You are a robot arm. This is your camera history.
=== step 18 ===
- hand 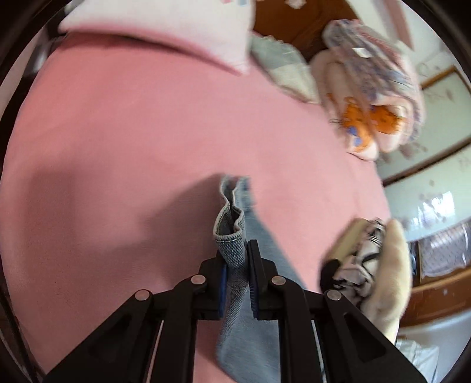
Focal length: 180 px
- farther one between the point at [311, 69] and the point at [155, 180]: The point at [311, 69]
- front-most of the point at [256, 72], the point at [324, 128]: The point at [256, 72]
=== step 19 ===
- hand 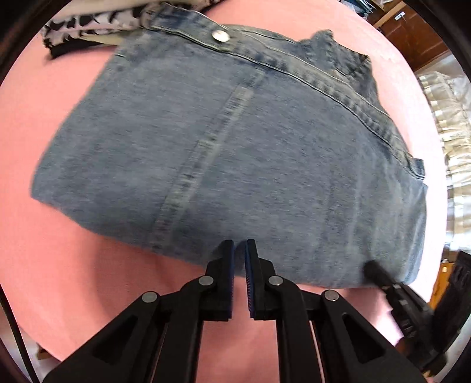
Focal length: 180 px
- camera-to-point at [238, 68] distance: 18 centimetres
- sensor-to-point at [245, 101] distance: 17 centimetres
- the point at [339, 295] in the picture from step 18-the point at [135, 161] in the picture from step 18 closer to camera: The point at [339, 295] in the picture from step 18
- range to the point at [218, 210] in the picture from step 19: 15 centimetres
